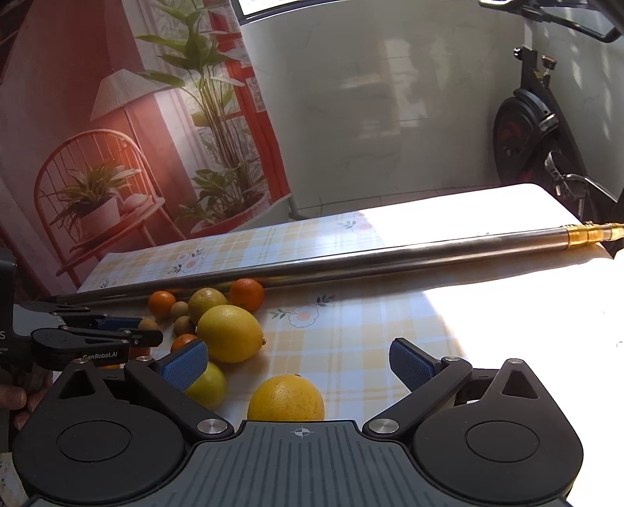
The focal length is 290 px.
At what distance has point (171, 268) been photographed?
443 millimetres

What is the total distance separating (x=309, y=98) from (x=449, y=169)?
748 mm

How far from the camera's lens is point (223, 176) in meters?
1.003

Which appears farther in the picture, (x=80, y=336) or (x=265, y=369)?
(x=265, y=369)

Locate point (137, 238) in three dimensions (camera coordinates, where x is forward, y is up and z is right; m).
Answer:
(0.877, 0.114, -0.549)

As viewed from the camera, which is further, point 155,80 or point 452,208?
point 155,80

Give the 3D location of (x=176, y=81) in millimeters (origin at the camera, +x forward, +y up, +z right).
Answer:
(746, 630, -402)

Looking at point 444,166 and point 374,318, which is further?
point 444,166

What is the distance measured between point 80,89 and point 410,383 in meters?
1.025

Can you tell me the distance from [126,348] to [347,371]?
0.188m

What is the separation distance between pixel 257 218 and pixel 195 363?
106.7 centimetres

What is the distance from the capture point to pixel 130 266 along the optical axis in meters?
0.497

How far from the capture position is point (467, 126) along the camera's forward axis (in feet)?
3.516

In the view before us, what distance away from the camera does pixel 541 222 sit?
11.52 inches

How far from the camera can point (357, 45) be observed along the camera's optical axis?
925mm

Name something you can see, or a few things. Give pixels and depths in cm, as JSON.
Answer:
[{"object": "yellow fruit", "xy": [287, 397], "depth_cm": 18.0}]

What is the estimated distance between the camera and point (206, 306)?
29.1 cm

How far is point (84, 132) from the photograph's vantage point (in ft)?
2.064
